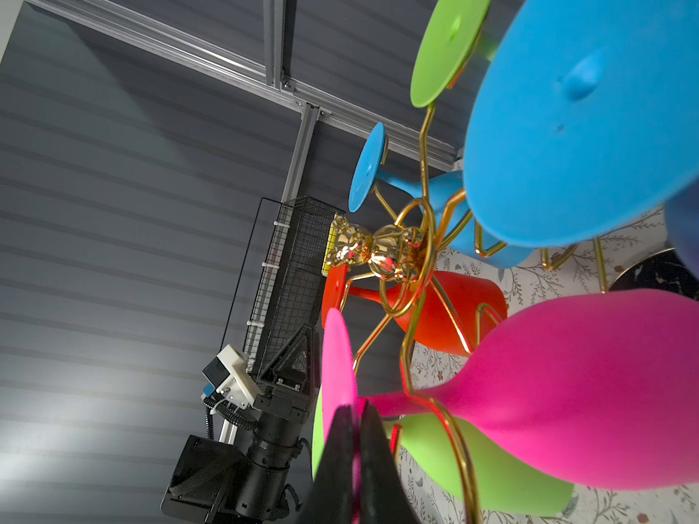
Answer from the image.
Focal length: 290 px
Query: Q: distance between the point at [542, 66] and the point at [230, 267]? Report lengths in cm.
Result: 67.1 centimeters
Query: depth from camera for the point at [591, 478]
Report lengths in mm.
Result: 102 millimeters
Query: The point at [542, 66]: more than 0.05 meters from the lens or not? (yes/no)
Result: yes
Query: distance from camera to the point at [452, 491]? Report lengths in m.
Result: 0.212 meters
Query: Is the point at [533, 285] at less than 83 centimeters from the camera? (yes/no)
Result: yes
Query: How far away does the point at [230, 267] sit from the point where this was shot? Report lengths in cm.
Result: 66.4 centimeters
